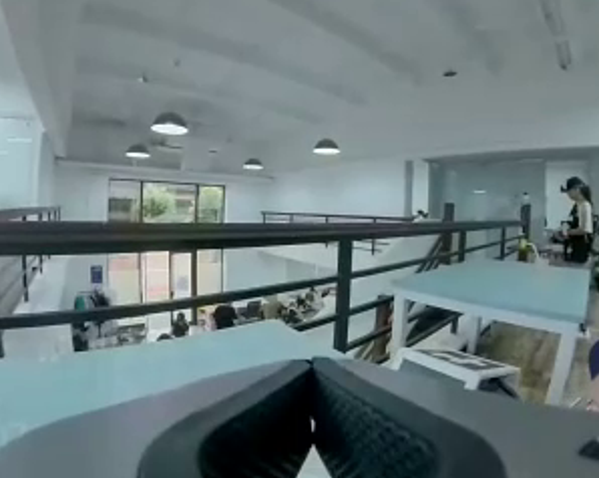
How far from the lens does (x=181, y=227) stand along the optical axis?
2.847 feet

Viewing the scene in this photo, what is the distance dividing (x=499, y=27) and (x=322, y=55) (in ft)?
8.624

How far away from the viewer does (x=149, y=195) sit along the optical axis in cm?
574.4

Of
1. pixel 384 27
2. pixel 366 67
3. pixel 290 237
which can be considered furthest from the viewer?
pixel 366 67

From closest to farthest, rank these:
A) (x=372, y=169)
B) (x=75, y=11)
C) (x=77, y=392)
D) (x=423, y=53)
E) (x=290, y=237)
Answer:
(x=77, y=392) < (x=290, y=237) < (x=75, y=11) < (x=423, y=53) < (x=372, y=169)

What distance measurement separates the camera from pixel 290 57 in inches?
168.46

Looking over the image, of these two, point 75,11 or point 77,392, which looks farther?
point 75,11

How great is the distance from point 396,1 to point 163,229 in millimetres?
3862

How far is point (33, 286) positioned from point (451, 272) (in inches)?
158.02

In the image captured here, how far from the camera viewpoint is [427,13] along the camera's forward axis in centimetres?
307.2

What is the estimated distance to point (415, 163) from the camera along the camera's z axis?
17.034 ft

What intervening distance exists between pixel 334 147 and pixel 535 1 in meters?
4.027

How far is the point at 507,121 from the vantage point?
416.1 centimetres

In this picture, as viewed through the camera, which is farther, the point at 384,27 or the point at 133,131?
the point at 133,131

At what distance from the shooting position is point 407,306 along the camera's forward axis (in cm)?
130.6

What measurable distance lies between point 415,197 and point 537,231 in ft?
7.560

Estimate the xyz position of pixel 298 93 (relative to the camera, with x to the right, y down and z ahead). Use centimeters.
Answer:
(-3.3, -277.5, 536.0)

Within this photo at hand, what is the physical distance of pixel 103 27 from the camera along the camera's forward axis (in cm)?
306.3

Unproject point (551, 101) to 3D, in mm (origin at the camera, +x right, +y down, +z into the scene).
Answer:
(4016, -2145, 3634)

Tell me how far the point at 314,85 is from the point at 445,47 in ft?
7.597

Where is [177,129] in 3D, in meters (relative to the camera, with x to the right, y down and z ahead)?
(-1.666, -1.474, 3.808)

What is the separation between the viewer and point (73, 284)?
524.2 centimetres

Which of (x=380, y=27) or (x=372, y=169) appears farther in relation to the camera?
(x=372, y=169)
